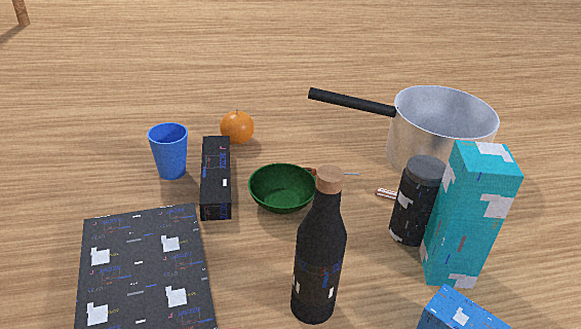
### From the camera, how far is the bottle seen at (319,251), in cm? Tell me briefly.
About 51.2 centimetres.

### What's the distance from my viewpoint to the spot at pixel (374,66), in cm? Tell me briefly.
About 124.4 centimetres.

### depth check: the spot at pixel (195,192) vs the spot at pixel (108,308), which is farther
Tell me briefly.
The spot at pixel (195,192), I'd say.

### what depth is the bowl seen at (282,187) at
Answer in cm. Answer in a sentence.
That's 80.2 centimetres.

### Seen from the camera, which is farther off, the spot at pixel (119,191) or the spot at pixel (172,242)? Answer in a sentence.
That would be the spot at pixel (119,191).

